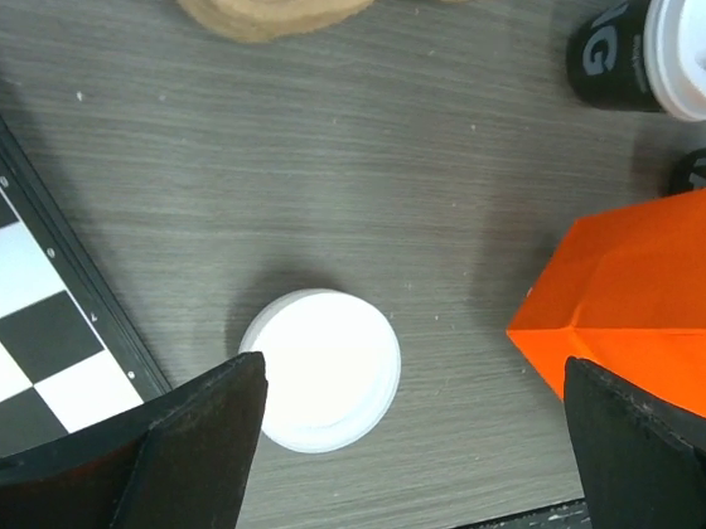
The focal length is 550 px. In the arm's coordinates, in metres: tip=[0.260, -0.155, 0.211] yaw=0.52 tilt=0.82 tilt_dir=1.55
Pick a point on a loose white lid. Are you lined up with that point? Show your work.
Loose white lid: pixel (323, 370)
Where the gripper would land if lowered vertically: (255, 274)
Error right in the image ≈ 0.029 m
Error up in the image ≈ -0.056 m
Image right, in the arm's axes = (cos(yaw), sin(yaw)) = (cos(0.52), sin(0.52)) = (0.868, 0.497)
Image up, in the arm's axes = (-sin(yaw), cos(yaw)) = (-0.497, 0.868)
Move = error right * image right + error up * image up = 0.029 * (0.868, 0.497) + (-0.056) * (-0.497, 0.868) = (0.053, -0.034) m
New position = tip + move = (0.260, -0.155) + (0.053, -0.034) = (0.313, -0.189) m
Length of the move = sqrt(0.053^2 + (-0.034)^2) = 0.063 m
Lined up (within 0.02 m)? 0.063 >= 0.02, so no
